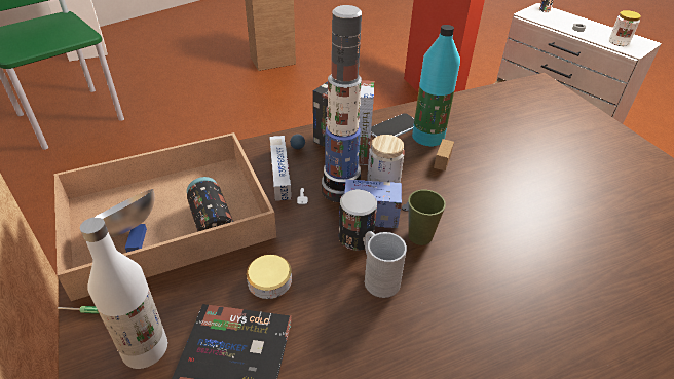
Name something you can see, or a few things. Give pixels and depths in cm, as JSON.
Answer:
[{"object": "can", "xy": [269, 276], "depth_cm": 92.3}, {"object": "jar", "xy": [208, 203], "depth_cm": 100.5}]

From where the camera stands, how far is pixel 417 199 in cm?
102.4

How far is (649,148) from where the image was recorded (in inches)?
51.59

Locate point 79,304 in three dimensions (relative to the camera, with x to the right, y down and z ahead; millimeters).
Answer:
(-472, 211, 911)

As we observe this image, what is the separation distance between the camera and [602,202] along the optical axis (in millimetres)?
1146

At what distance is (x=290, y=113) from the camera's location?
8.684ft

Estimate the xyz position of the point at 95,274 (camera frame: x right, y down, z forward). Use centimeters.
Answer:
(-33.6, 11.8, 68.8)

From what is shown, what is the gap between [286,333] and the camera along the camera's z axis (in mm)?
863

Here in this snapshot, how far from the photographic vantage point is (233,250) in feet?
3.324

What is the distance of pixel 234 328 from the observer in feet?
2.849

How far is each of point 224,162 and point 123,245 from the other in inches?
12.54

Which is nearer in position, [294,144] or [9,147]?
[294,144]

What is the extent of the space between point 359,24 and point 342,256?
1.496 ft

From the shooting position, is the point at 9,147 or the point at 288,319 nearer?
the point at 288,319

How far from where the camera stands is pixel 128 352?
78.9 cm

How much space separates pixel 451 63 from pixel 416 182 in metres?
0.293

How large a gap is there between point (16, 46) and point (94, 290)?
198.9 centimetres
